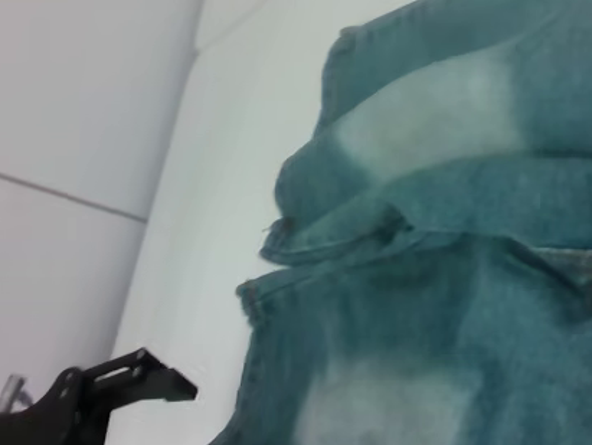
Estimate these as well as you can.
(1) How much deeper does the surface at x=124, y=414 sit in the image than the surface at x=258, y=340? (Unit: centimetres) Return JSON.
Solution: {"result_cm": 21.6}
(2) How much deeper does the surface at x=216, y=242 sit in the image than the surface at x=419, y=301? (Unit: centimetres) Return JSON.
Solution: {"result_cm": 29.5}
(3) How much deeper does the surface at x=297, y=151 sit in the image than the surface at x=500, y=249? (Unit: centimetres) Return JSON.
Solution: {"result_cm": 20.2}
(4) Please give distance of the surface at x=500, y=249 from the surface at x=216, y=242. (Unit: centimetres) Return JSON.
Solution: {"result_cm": 37.8}
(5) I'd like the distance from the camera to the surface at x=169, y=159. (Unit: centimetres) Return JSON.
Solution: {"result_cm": 93.0}
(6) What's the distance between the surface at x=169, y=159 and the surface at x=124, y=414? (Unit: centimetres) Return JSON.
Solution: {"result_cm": 27.1}
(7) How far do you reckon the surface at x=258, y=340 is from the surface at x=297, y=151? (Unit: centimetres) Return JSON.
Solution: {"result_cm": 13.0}
